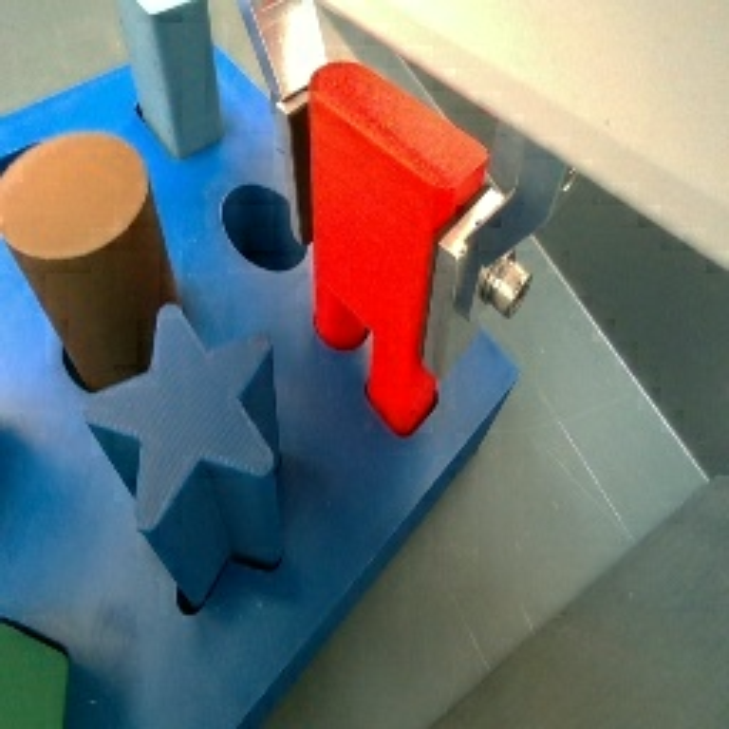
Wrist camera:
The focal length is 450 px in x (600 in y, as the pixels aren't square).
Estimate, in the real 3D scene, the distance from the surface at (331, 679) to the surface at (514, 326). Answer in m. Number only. 0.166
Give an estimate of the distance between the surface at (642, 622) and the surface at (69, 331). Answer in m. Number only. 0.209
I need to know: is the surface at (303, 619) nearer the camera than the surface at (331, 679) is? Yes
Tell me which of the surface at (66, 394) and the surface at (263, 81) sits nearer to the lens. surface at (66, 394)
